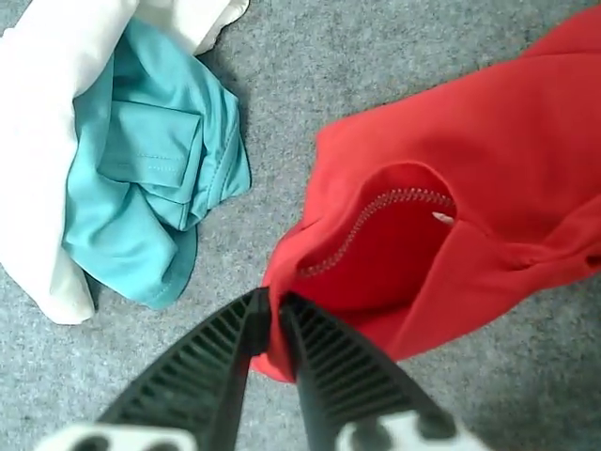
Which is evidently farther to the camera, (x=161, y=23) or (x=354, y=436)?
(x=161, y=23)

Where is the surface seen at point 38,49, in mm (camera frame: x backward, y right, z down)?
(-205, -125, -86)

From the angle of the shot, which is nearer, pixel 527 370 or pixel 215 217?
pixel 527 370

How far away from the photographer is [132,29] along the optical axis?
0.754ft

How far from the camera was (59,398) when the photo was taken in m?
0.297

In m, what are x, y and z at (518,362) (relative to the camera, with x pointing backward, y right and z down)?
(-0.221, 0.114, 0.070)

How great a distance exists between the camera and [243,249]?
26.3cm

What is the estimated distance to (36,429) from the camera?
0.301m

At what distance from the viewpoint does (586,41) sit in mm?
196

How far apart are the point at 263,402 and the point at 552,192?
0.194m

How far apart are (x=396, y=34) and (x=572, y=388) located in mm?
210

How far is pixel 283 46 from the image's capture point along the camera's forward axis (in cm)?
26.0

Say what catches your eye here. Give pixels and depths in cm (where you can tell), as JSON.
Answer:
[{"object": "red shirt", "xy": [470, 187]}, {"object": "white shirt", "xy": [48, 112], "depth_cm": 20.9}, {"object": "teal shirt", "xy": [149, 187], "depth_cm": 24.8}]

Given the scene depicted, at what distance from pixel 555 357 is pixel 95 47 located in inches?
10.98

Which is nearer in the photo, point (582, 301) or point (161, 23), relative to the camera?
point (582, 301)

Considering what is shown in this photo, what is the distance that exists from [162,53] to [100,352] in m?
0.199

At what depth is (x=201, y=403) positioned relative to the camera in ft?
0.279

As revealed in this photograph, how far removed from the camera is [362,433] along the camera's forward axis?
74mm
